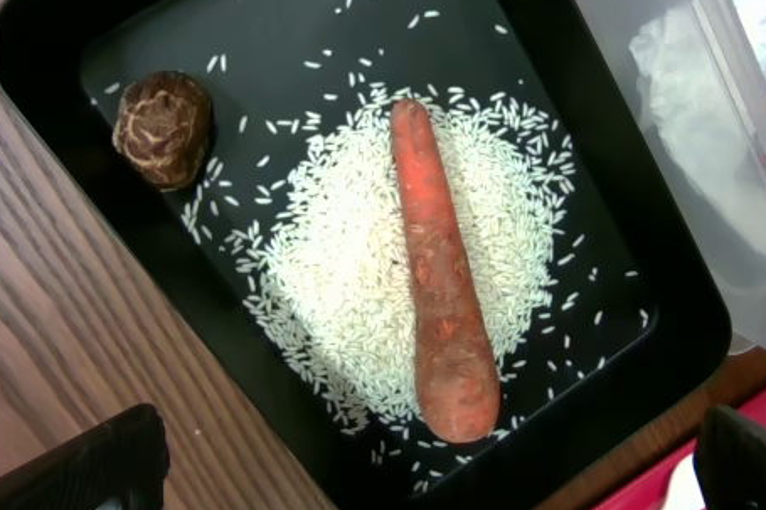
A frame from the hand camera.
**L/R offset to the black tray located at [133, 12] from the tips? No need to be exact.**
5 inches to the left to line up with the black tray.

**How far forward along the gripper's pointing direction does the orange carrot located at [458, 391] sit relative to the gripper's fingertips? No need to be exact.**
Roughly 4 inches ahead of the tips.

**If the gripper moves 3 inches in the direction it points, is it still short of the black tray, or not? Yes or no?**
Yes.

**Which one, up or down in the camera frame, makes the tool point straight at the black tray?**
Move up in the image.

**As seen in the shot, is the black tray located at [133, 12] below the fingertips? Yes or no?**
No.

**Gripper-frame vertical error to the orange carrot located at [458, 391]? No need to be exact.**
For the arm to point straight at the orange carrot located at [458, 391], its up/down shift in the tool frame is 3 inches down.

